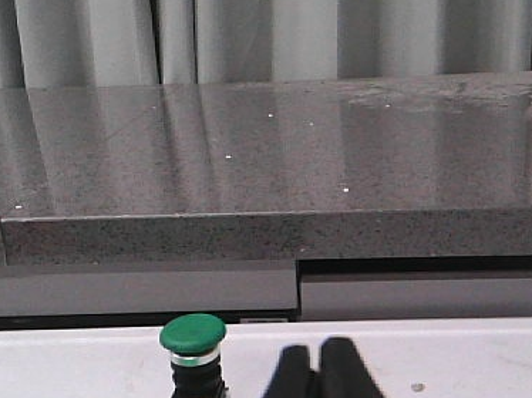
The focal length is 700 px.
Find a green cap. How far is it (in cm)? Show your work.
Pixel: (195, 333)
Opposite edges: (160, 334), (224, 334)
Apparent size = 224 − 160 = 64 px
Physical size ≈ 3.8 cm
Distance = focal length × physical size / apparent size = 700 × 3.8 / 64 = 41.6 cm
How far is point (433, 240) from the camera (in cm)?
53.3
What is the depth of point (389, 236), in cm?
53.4
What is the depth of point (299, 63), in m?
1.16
